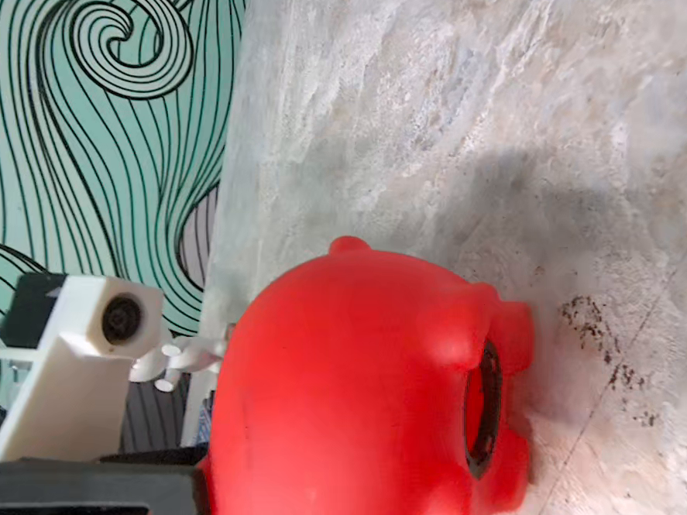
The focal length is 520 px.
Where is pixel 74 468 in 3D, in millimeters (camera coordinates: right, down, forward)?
(-76, 60, 191)

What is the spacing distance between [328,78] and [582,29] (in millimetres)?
233

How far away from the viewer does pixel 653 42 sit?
0.173 metres

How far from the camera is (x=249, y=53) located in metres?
0.580

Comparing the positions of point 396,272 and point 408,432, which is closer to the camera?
point 408,432

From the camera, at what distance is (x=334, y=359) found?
0.155 m

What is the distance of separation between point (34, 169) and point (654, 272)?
0.590 metres

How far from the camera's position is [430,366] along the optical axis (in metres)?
0.149

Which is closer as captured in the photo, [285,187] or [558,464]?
[558,464]

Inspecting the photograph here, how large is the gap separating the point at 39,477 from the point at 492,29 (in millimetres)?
238

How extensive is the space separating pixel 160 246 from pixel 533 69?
51.3cm

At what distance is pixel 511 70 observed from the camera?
0.776 ft

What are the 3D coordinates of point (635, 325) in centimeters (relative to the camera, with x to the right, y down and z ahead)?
(10.1, 2.2, 16.3)

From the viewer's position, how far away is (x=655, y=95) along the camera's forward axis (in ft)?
0.555

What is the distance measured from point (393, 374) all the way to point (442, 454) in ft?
0.085

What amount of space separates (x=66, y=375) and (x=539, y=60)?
232 mm

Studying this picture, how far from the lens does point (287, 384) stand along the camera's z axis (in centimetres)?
16.0

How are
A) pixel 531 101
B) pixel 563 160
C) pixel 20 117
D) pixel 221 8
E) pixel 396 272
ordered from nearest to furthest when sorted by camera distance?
pixel 396 272
pixel 563 160
pixel 531 101
pixel 20 117
pixel 221 8

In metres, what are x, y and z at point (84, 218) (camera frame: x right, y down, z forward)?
(-0.238, -0.034, 0.629)

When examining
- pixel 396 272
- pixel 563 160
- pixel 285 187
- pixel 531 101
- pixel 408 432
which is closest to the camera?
pixel 408 432

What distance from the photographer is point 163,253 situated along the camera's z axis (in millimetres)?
660

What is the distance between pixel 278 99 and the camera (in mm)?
489

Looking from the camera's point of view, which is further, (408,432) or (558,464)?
(558,464)
